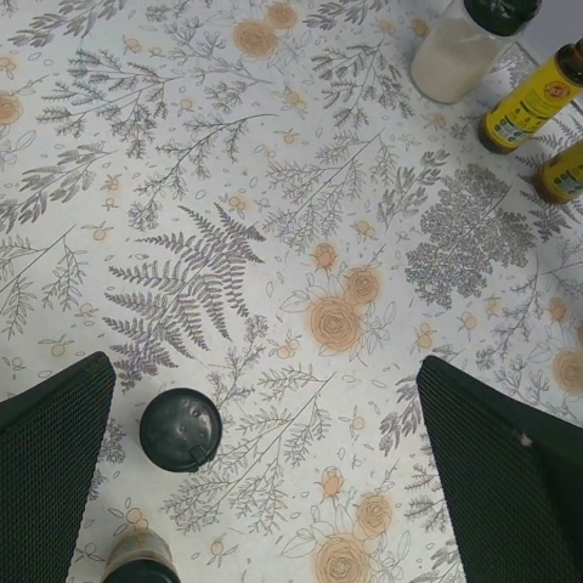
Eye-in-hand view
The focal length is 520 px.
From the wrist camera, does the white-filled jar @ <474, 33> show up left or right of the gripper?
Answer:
right
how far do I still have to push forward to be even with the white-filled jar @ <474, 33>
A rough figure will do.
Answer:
353 mm
